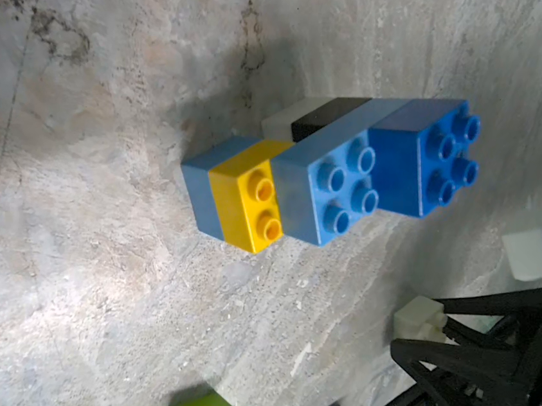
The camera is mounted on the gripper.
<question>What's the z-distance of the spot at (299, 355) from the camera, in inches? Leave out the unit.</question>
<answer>10.6</answer>
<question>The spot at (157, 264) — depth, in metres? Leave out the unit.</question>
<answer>0.185</answer>
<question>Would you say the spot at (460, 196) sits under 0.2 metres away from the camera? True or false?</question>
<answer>false</answer>
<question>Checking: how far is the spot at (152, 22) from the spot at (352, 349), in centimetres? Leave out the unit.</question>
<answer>23.7</answer>
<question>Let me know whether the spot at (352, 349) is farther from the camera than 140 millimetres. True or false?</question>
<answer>true</answer>
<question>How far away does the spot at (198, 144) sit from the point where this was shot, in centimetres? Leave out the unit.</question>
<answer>18.9</answer>
